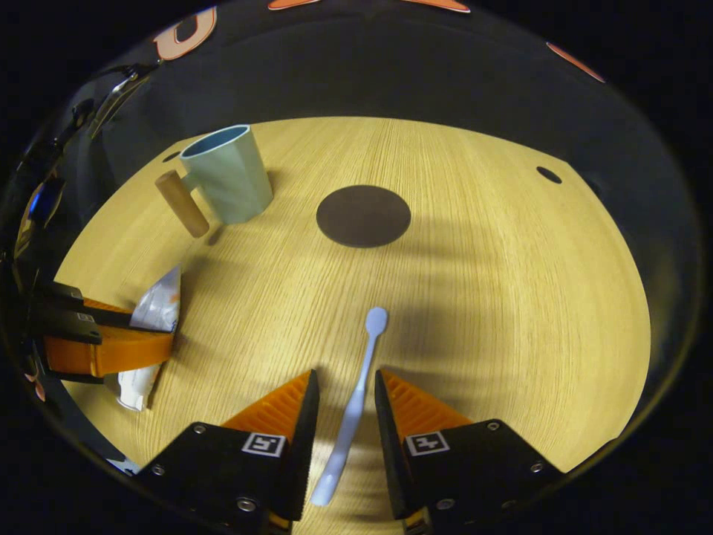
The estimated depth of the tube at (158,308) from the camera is 14.8 cm.
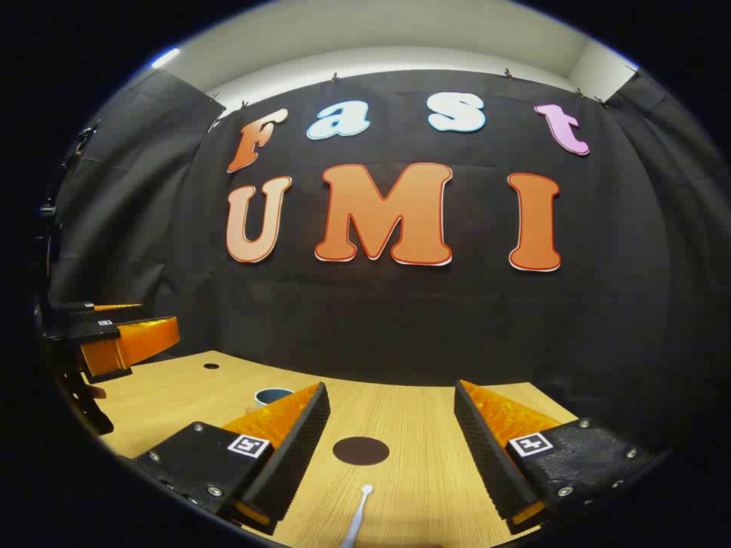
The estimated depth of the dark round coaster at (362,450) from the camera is 31.6 cm.
